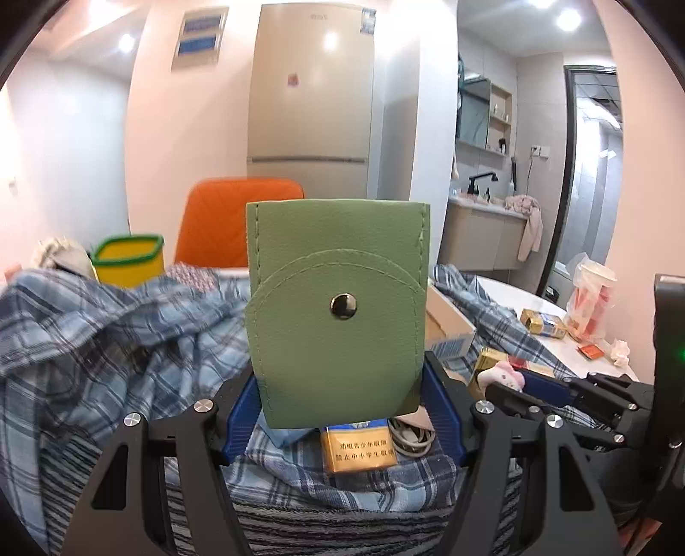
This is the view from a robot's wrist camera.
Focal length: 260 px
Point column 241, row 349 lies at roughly 0.3 m from the camera.
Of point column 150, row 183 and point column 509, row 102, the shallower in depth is point column 150, row 183.
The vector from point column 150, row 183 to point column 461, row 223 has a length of 1.9 m.
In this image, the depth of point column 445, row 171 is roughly 1.2 m.
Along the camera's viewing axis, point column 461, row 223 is 1.4 m out.
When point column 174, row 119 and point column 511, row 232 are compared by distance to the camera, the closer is point column 174, row 119.
